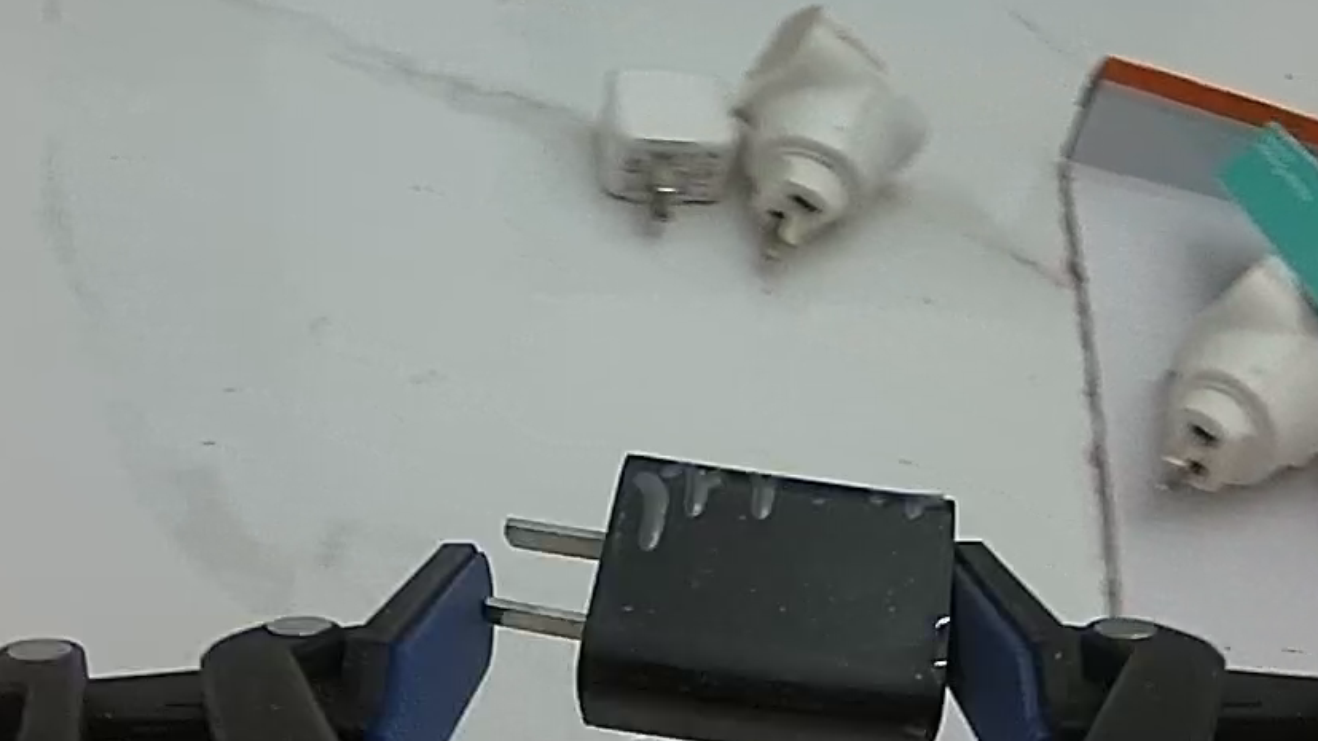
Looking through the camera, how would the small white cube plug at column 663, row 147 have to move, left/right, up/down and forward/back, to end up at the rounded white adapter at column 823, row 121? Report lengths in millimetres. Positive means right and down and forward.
49, -8, -4
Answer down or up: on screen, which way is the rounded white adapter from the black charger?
up
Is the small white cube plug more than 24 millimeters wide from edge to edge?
yes
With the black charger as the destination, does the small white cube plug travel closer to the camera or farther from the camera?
closer
